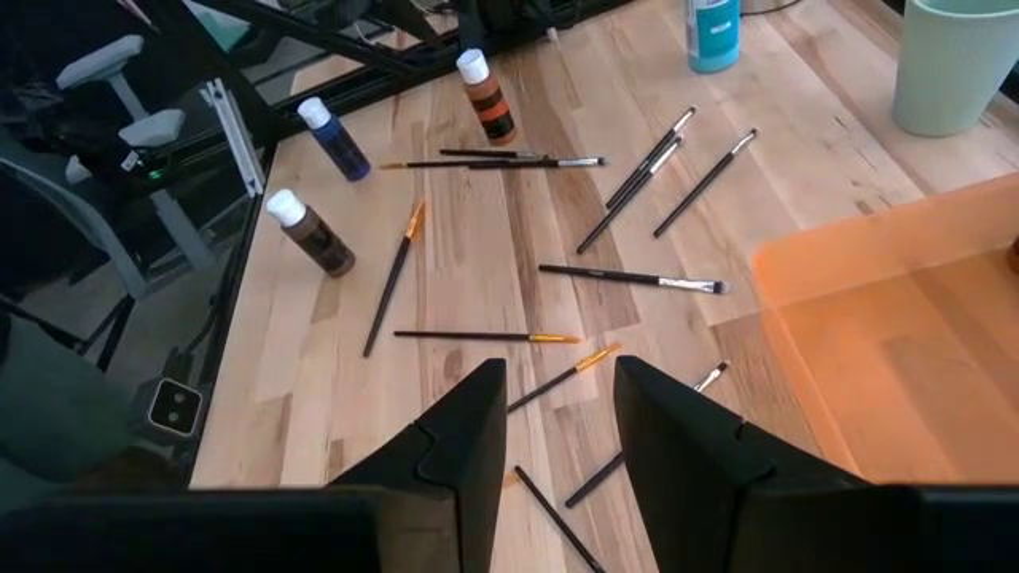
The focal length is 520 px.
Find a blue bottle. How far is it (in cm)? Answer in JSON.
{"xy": [709, 48], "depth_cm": 50.3}
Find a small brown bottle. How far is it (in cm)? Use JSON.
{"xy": [306, 228], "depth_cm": 46.8}
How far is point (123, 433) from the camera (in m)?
0.43
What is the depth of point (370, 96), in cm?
70.1
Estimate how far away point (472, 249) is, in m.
0.49
